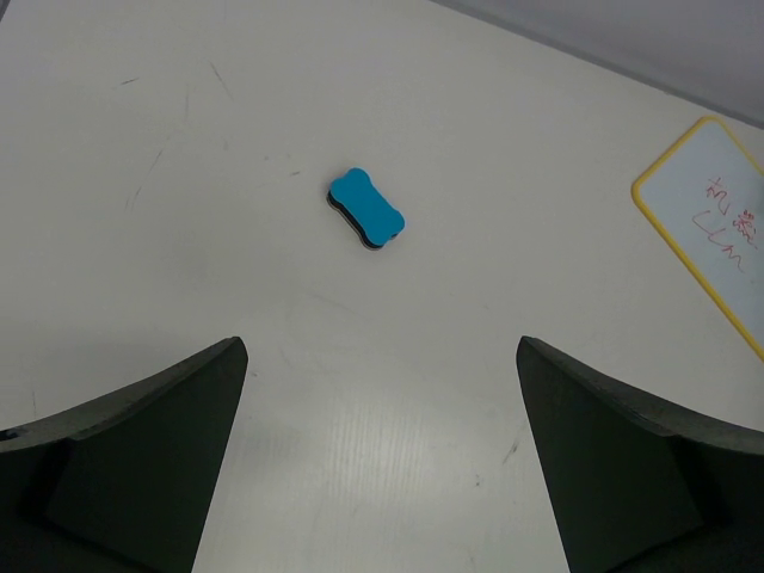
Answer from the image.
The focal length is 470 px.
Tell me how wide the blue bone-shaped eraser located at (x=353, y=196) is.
0.04 m
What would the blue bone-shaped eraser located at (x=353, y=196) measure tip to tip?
0.07 m
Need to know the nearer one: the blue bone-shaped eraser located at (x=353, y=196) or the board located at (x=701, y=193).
the blue bone-shaped eraser
